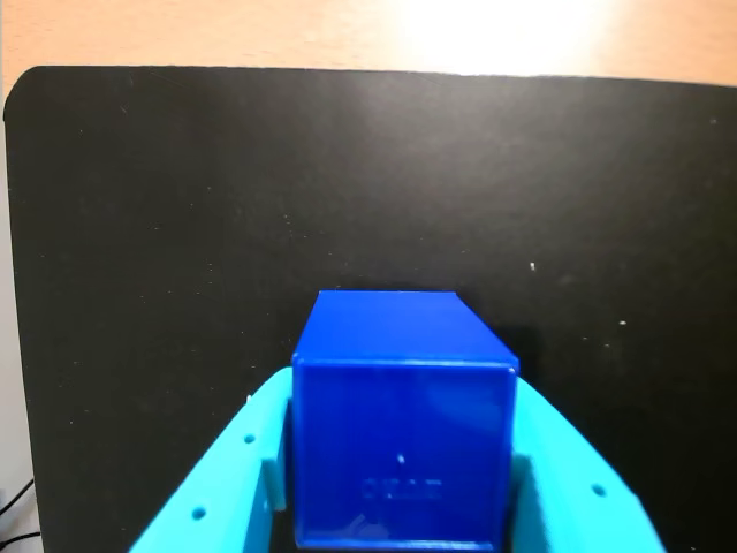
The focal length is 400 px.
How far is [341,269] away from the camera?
0.150 metres

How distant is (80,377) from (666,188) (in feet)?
0.761

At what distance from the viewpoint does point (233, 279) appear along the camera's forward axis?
0.504 ft

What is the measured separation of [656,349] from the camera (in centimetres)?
14.7

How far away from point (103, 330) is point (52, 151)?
0.070 m

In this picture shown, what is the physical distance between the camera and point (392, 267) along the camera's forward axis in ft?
0.489

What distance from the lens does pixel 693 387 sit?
149 millimetres

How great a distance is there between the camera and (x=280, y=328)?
0.156 meters

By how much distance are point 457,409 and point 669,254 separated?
11.3 centimetres

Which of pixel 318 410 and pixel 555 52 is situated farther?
pixel 555 52

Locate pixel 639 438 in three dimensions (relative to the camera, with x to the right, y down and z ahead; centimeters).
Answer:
(11.7, 5.2, 15.4)

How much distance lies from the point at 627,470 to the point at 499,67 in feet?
0.518

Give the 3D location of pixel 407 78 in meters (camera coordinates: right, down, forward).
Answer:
(0.024, -0.076, 0.137)

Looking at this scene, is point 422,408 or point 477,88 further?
point 477,88

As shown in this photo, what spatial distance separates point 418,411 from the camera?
8.9cm

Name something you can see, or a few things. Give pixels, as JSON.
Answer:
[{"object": "blue cube", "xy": [400, 437]}]

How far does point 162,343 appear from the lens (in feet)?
0.526
